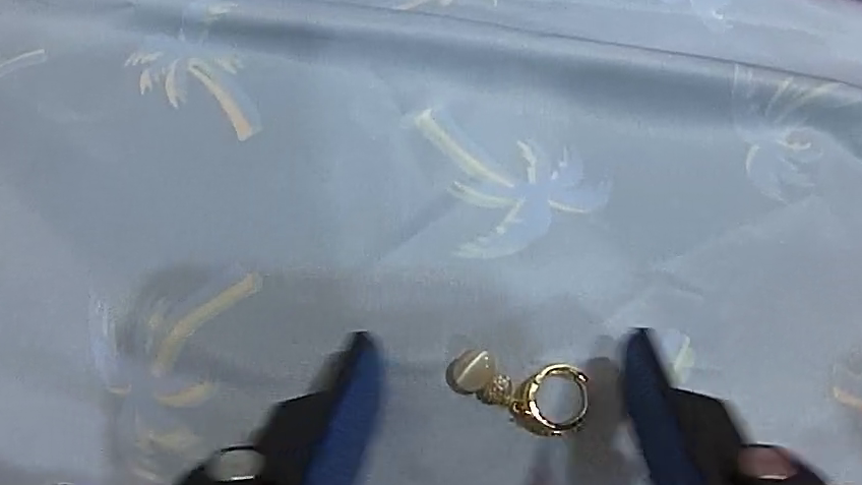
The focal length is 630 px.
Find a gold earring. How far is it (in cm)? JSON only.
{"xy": [472, 376], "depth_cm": 12.5}
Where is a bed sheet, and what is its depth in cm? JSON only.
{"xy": [59, 184], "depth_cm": 14.1}
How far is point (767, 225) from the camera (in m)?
0.155
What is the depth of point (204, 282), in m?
0.132
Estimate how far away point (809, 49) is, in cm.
19.5
